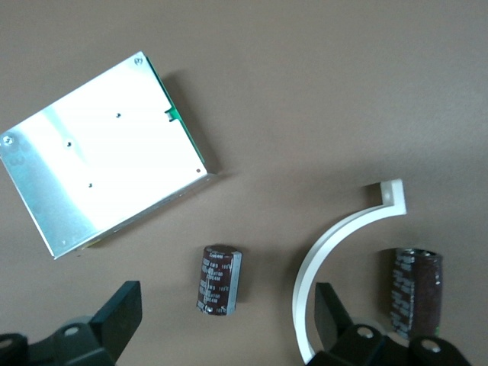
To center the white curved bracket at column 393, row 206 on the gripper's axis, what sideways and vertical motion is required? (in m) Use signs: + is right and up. (+0.114, +0.044)
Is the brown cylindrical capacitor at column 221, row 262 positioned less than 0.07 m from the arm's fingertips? yes
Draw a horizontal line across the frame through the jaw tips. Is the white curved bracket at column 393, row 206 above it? yes
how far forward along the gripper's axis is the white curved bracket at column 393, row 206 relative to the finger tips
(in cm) 4.7
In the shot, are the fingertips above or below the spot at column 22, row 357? above
